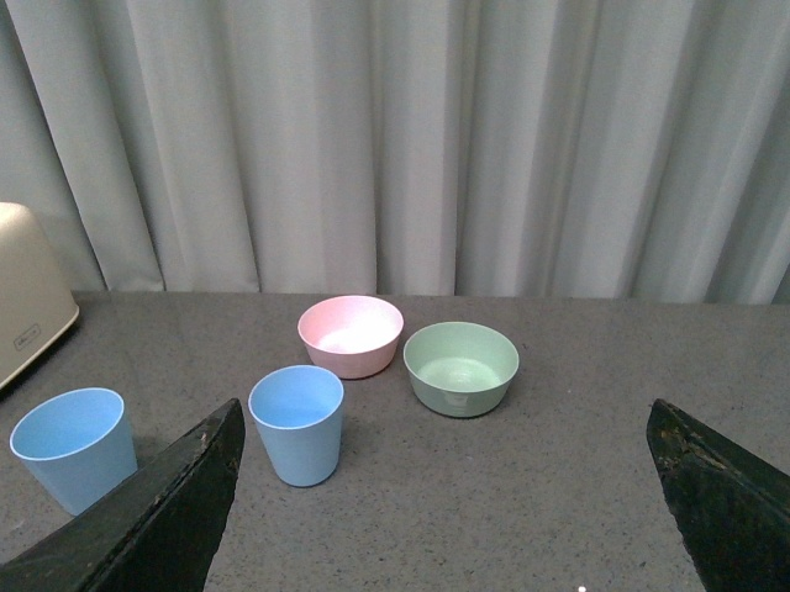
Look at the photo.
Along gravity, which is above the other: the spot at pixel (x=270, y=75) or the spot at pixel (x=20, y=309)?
It's the spot at pixel (x=270, y=75).
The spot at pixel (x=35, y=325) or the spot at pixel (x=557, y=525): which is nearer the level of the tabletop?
It's the spot at pixel (x=557, y=525).
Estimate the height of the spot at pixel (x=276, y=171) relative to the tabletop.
Its height is 18.2 centimetres.
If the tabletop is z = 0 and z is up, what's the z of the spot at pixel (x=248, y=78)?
It's 29.1 centimetres up.
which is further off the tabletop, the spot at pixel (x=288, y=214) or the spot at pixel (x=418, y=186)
The spot at pixel (x=418, y=186) is higher.
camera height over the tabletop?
The camera is at 34.4 centimetres.
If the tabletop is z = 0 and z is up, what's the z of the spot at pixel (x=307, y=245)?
It's 7.8 centimetres up.
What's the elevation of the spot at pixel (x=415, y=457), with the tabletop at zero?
Its height is 0.0 centimetres.
